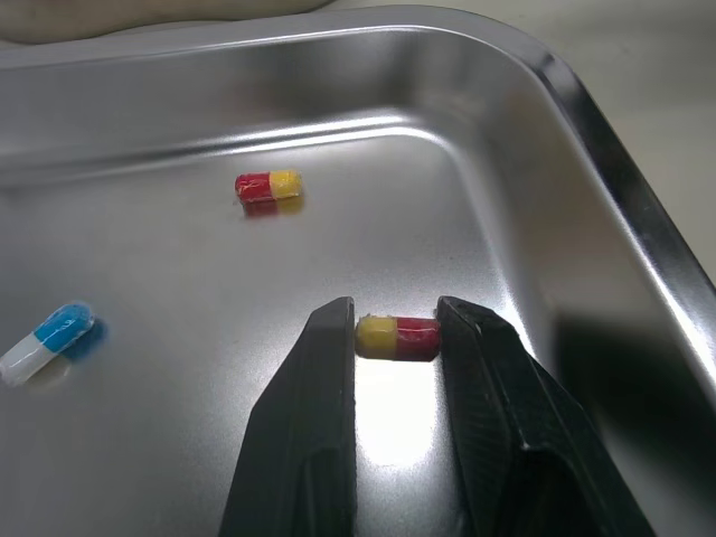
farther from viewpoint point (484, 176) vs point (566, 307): point (484, 176)
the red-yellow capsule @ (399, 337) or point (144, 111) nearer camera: the red-yellow capsule @ (399, 337)
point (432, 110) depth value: 131 mm
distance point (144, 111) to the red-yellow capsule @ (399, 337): 98 mm
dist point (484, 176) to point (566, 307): 43 mm
